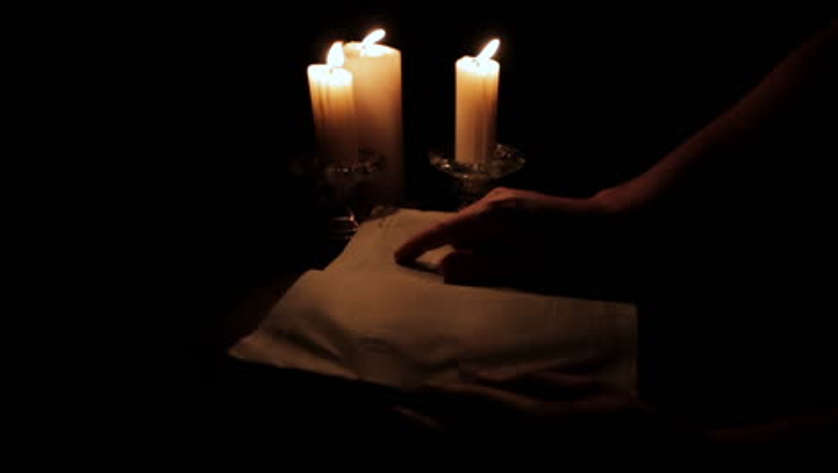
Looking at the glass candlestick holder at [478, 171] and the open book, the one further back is the glass candlestick holder.
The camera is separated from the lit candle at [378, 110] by 69.5 centimetres.
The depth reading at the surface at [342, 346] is 48.2 centimetres.
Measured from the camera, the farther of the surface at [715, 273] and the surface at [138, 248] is the surface at [138, 248].
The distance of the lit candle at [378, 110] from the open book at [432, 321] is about 27.0 centimetres.
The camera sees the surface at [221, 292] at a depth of 61.3 centimetres.
